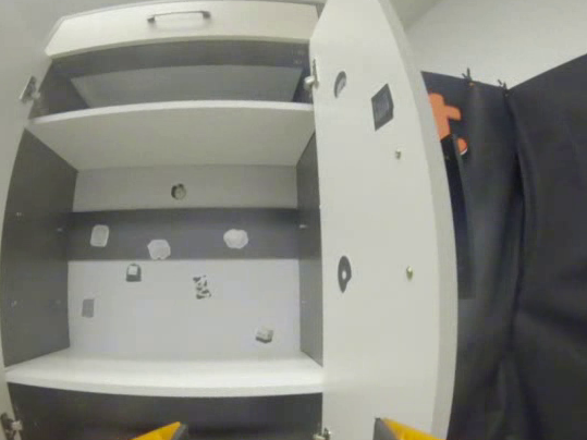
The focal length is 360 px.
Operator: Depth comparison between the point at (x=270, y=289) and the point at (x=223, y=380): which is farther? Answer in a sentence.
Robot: My answer is the point at (x=270, y=289).
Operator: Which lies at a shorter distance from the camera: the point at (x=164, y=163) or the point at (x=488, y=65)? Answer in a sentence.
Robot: The point at (x=164, y=163) is nearer the lens.
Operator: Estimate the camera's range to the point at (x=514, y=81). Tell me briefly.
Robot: Close to 1103 mm.
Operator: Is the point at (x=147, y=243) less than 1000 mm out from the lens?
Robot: Yep.
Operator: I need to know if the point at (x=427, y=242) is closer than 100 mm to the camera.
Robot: Nope.
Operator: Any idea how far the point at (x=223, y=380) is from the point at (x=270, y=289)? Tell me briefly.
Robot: Best guess: 325 mm.
